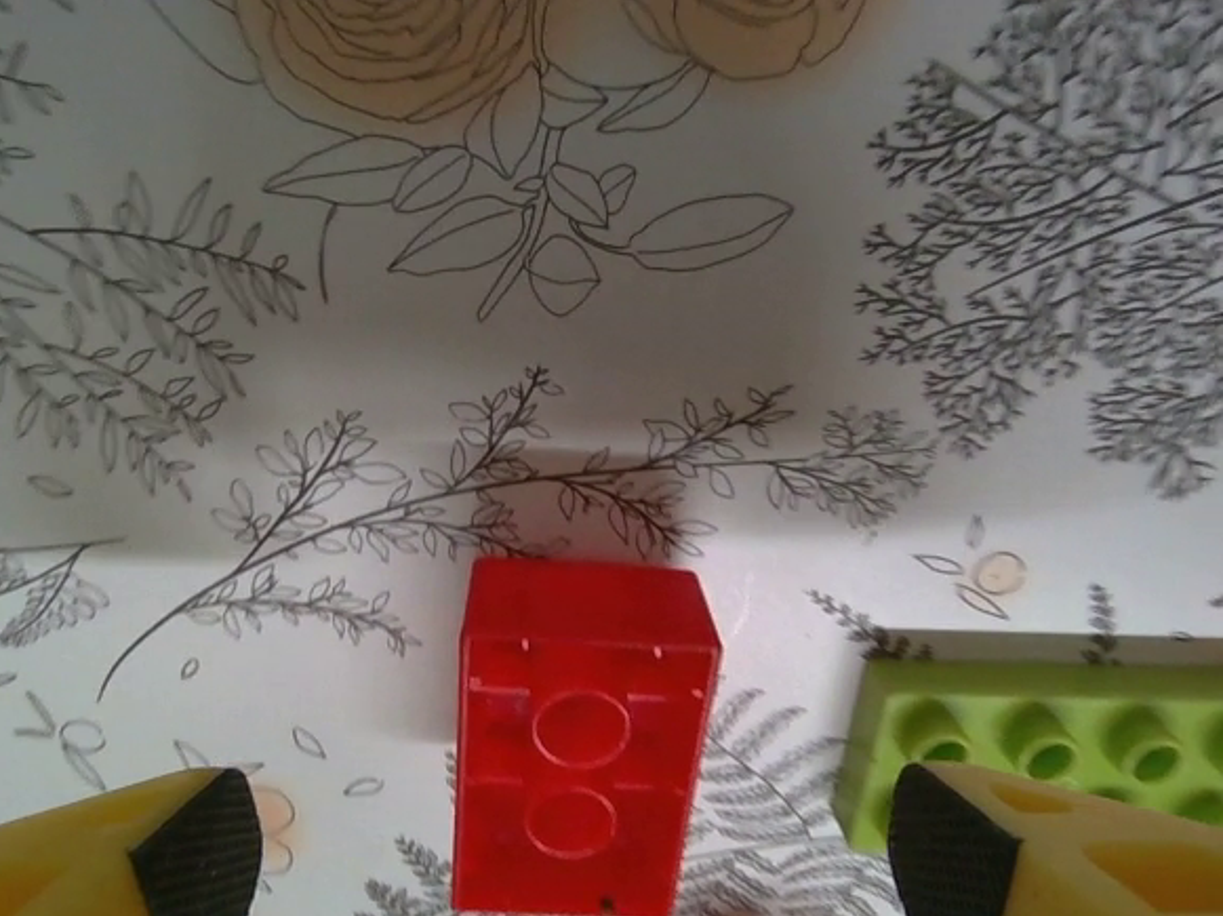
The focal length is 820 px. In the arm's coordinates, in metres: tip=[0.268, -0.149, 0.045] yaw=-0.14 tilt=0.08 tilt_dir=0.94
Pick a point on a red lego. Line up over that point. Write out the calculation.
Red lego: at (584, 769)
Going straight down, the gripper lands at: (567, 733)
Error right in the image: about 0.002 m
Error up in the image: about -0.006 m
Image right, in the arm's axes = (cos(yaw), sin(yaw)) = (cos(-0.14), sin(-0.14)) = (0.990, -0.140)
Image up, in the arm's axes = (-sin(yaw), cos(yaw)) = (0.140, 0.990)
Move = error right * image right + error up * image up = 0.002 * (0.990, -0.140) + (-0.006) * (0.140, 0.990) = (0.001, -0.006) m
New position = tip + move = (0.268, -0.149) + (0.001, -0.006) = (0.269, -0.155) m
Distance to move = sqrt(0.001^2 + (-0.006)^2) = 0.006 m
Lined up to begin with (within 0.02 m)? 0.006 < 0.02, so yes
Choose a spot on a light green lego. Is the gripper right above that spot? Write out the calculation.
Light green lego: at (1034, 746)
Going straight down, the gripper lands at: (567, 733)
Error right in the image: about 0.067 m
Error up in the image: about -0.011 m
Image right, in the arm's axes = (cos(yaw), sin(yaw)) = (cos(-0.14), sin(-0.14)) = (0.990, -0.140)
Image up, in the arm's axes = (-sin(yaw), cos(yaw)) = (0.140, 0.990)
Move = error right * image right + error up * image up = 0.067 * (0.990, -0.140) + (-0.011) * (0.140, 0.990) = (0.065, -0.020) m
New position = tip + move = (0.268, -0.149) + (0.065, -0.020) = (0.333, -0.169) m
Distance to move = sqrt(0.065^2 + (-0.020)^2) = 0.068 m
Lined up (within 0.02 m)? 0.068 >= 0.02, so no
